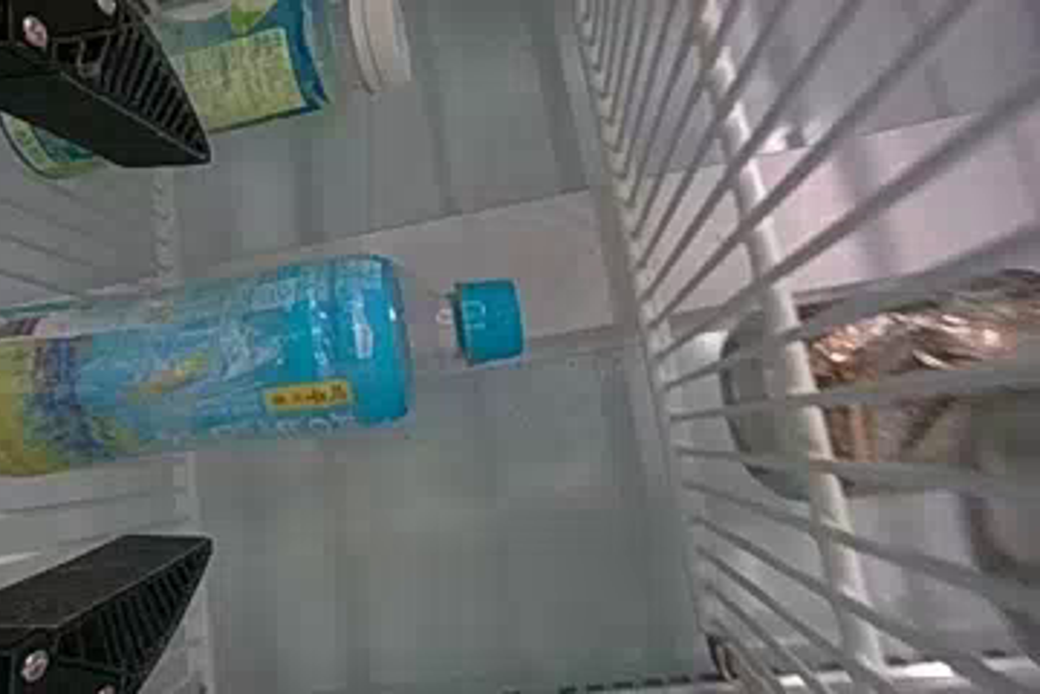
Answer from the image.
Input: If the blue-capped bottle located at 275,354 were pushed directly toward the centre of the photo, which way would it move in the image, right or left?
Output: Right
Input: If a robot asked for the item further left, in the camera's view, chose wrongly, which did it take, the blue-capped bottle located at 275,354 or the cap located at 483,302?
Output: The cap
